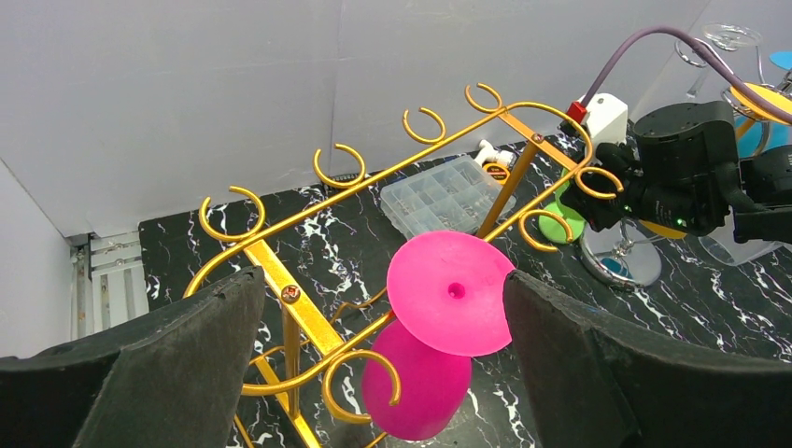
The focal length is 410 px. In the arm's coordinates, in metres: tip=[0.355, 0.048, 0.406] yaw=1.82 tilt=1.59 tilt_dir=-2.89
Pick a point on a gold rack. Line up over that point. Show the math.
Gold rack: pixel (306, 322)
Going straight down, the gripper lands: below the image
Gap right in the image ≈ -0.029 m
Gap up in the image ≈ 0.011 m
Image right, in the arm's axes = (cos(yaw), sin(yaw)) = (cos(1.82), sin(1.82)) = (-0.247, 0.969)
Image up, in the arm's axes = (-sin(yaw), cos(yaw)) = (-0.969, -0.247)
Move = gap right × image right + gap up × image up = -0.029 × (-0.247, 0.969) + 0.011 × (-0.969, -0.247) = (-0.003, -0.031) m
Goal = tip + move = (0.355, 0.048) + (-0.003, -0.031) = (0.352, 0.017) m
Distance to move = √((-0.003)² + (-0.031)²) = 0.031 m
Lined up before the move (within 0.02 m)? 0.031 ≥ 0.02, so no
